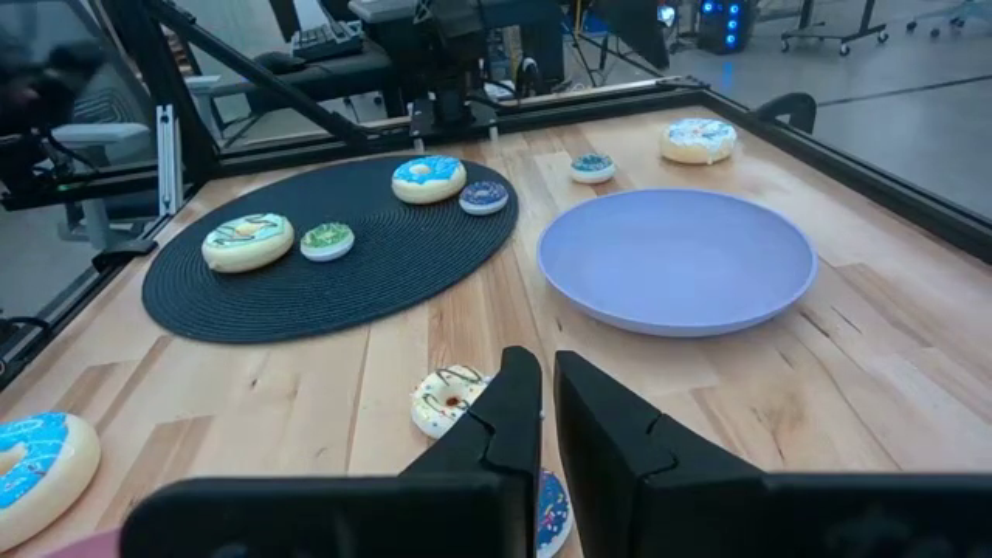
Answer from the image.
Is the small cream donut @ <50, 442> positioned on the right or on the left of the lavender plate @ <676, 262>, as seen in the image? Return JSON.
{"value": "left"}
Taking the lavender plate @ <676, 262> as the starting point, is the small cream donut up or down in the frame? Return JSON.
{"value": "down"}
